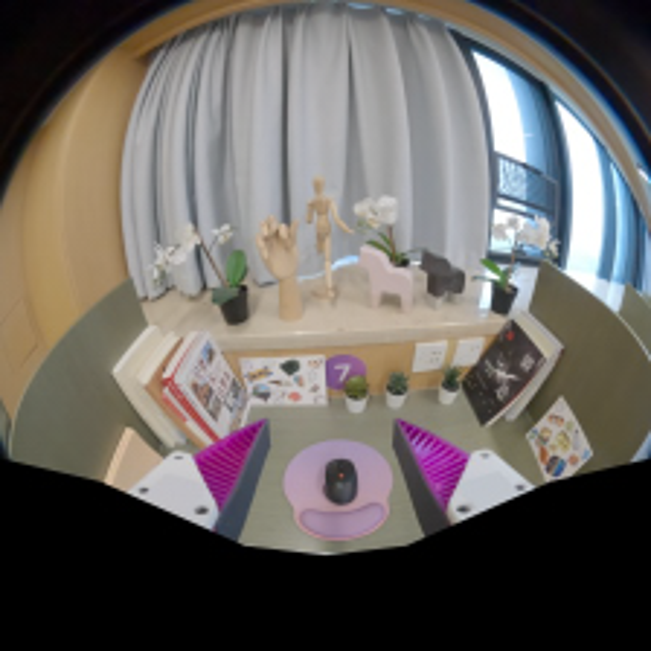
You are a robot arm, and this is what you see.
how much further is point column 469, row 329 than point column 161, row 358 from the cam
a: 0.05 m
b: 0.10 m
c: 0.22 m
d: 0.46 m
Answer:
b
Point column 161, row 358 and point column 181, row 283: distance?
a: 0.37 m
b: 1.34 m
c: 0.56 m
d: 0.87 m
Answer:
a
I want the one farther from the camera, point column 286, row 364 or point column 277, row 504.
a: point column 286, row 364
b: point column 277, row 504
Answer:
a
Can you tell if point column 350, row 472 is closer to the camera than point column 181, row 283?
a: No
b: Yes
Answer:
b
